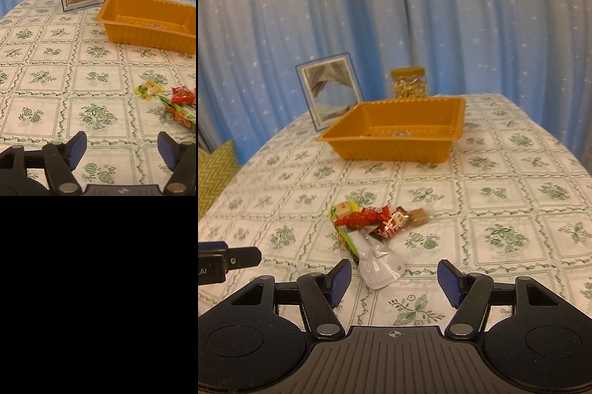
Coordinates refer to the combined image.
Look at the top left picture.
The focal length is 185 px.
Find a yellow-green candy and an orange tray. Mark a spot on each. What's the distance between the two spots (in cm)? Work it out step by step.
Yellow-green candy: pixel (149, 89), depth ≈ 30.1 cm
Orange tray: pixel (159, 36), depth ≈ 38.5 cm
Offset in the image plane ≈ 12.1 cm
Depth offset = 38.5 - 30.1 = 8.4 cm
Total distance = √(offset in the image plane² + depth offset²) = √(12.1² + 8.4²) = 14.7 cm
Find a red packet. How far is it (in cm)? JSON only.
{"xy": [181, 94], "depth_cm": 28.9}
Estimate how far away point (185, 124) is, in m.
0.257
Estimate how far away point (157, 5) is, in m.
0.504
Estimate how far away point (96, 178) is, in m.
0.197
